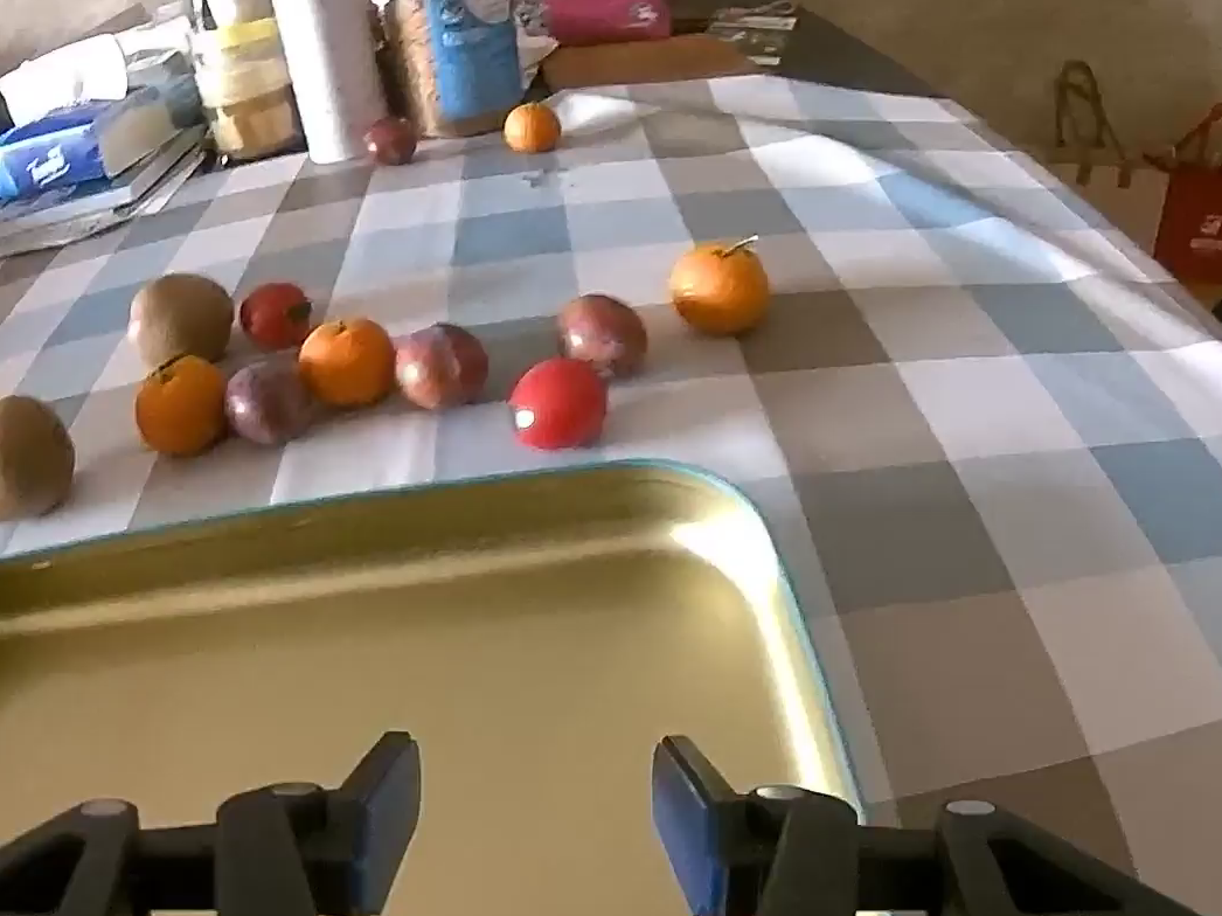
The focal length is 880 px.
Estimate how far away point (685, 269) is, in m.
0.359
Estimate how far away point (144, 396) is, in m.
0.340
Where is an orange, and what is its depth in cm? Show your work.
Pixel: (347, 361)
Endpoints: (346, 319), (346, 407)
Apparent span = 407 - 319 = 88 px
Physical span: about 3.7 cm
Depth = focal length * physical span / apparent span = 880 * 3.7 / 88 = 37.0 cm
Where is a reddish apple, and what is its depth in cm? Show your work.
Pixel: (438, 361)
Endpoints: (396, 366), (487, 366)
Apparent span = 487 - 396 = 91 px
Physical span: about 3.6 cm
Depth = focal length * physical span / apparent span = 880 * 3.6 / 91 = 34.8 cm
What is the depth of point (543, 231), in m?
0.462
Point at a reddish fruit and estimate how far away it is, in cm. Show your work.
Pixel: (555, 403)
Endpoints: (512, 409), (606, 397)
Apparent span = sqrt((606 - 512)^2 + (409 - 397)^2) = 95 px
Physical span: about 3.4 cm
Depth = focal length * physical span / apparent span = 880 * 3.4 / 95 = 31.5 cm
